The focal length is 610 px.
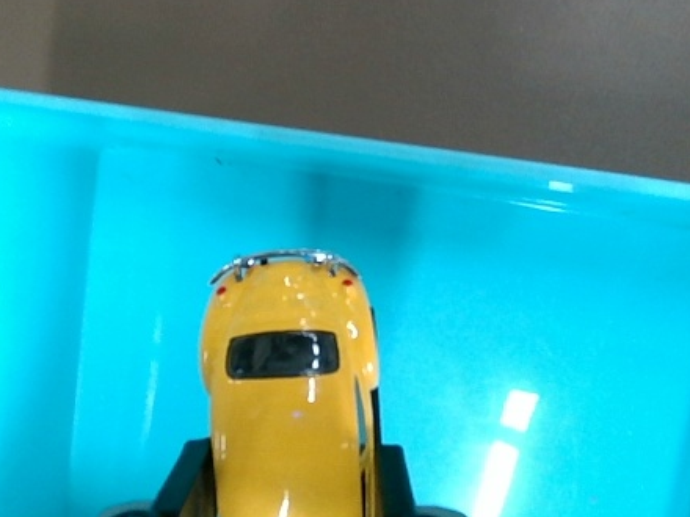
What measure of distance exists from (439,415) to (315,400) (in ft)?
0.488

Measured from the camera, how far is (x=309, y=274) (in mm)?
152

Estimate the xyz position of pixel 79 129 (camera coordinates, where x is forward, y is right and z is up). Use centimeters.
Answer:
(24.5, -10.8, 5.3)

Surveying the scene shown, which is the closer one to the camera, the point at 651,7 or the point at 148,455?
the point at 651,7

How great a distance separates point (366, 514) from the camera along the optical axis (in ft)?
0.473

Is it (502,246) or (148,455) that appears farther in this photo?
(148,455)

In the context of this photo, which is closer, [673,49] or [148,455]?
[673,49]

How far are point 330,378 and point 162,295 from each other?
176mm

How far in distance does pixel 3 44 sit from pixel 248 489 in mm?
270

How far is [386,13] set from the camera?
263mm

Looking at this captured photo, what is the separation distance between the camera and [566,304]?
26.1cm

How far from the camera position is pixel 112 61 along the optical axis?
0.949 feet

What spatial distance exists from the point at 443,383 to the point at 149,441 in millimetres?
151

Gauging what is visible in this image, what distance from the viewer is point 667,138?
0.247 metres

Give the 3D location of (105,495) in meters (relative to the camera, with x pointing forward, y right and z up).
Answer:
(0.313, -0.125, -0.124)

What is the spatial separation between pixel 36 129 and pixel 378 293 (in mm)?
160

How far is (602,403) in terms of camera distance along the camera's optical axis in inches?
10.35

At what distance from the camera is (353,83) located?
0.881 ft

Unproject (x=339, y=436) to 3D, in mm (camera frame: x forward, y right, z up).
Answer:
(141, -1, -41)

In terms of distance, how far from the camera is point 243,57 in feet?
0.908

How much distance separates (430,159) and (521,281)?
0.115m
